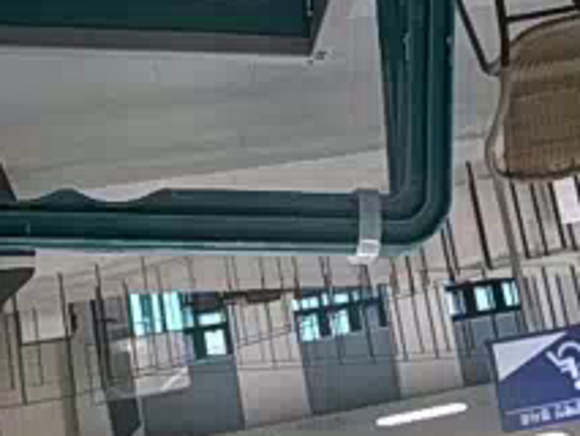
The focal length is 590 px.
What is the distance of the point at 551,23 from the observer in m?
1.59

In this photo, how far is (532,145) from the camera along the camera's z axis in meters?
1.95

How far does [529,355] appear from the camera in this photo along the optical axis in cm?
371.4

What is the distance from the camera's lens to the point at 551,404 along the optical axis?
143.65 inches

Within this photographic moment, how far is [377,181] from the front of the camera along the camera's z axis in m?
4.42

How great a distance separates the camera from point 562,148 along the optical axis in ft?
6.37

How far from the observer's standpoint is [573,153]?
1.94 meters
